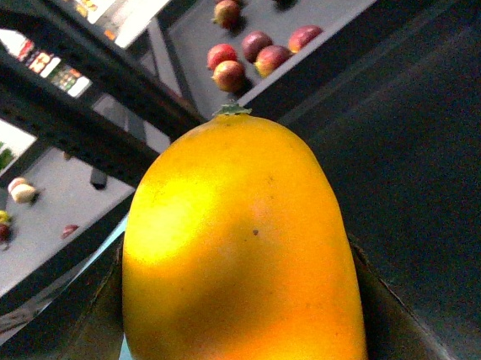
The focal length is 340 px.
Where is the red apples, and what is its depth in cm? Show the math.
Position in the image: (253, 45)
Edge pixels: (243, 55), (265, 34)
Apparent size = √((265 - 243)² + (55 - 34)²) = 30 px
True size ≈ 6.9 cm
Depth = focal length · true size / apparent size = 340 · 6.9 / 30 = 78.2 cm
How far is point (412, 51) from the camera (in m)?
0.59
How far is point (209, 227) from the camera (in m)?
0.07
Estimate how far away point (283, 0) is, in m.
0.90
